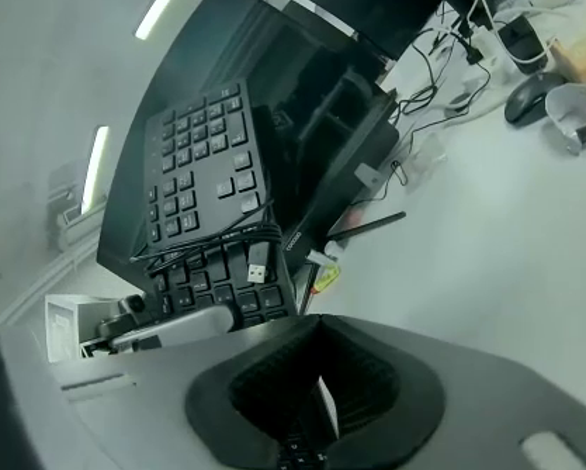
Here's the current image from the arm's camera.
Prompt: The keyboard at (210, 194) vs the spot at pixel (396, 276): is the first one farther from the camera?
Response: no

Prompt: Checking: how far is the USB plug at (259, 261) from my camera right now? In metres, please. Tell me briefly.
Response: The camera sees the USB plug at (259, 261) at a depth of 0.165 m.

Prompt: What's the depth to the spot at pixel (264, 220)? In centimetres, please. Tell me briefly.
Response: Looking through the camera, the spot at pixel (264, 220) is about 17.5 cm away.

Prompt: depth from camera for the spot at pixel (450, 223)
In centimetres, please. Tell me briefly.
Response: From where the picture was taken, the spot at pixel (450, 223) is about 22.4 cm away.

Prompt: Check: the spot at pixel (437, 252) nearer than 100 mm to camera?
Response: no

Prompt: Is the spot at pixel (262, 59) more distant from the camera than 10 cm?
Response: yes

